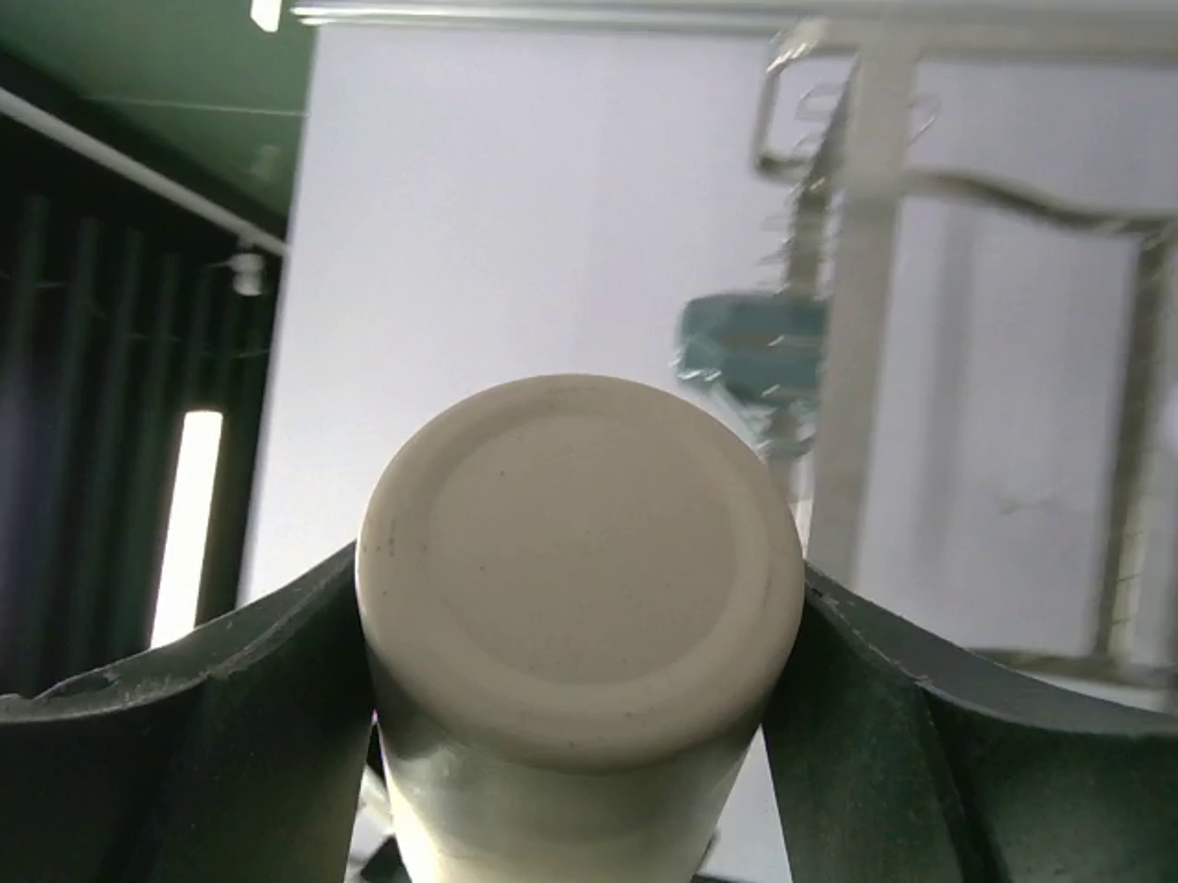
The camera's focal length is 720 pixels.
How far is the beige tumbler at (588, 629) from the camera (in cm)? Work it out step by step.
Physical size ~ 5.8 cm
Edge pixels: (365, 629), (796, 629)
Apparent size = 796 - 365 = 431 px
Distance from the camera = focal length * physical size / apparent size = 720 * 5.8 / 431 = 9.7 cm
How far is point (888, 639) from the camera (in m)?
0.090
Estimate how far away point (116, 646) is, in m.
2.057
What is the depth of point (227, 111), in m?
1.527
